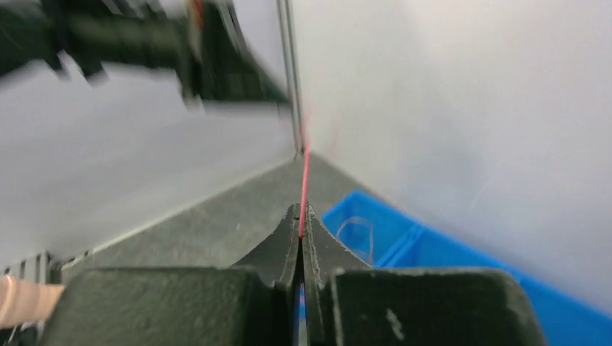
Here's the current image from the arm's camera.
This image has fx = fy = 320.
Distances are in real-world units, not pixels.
The distance of point (277, 205) from point (547, 145) is about 56.8 cm.
The distance of point (329, 193) from point (329, 118) is about 20.4 cm.
The distance of point (539, 125) from point (244, 154) is about 72.0 cm.
From the camera's viewpoint, the farther of point (547, 145) and point (329, 193) is point (329, 193).
Seen from the camera, point (277, 205) lies at a depth of 81.7 cm.
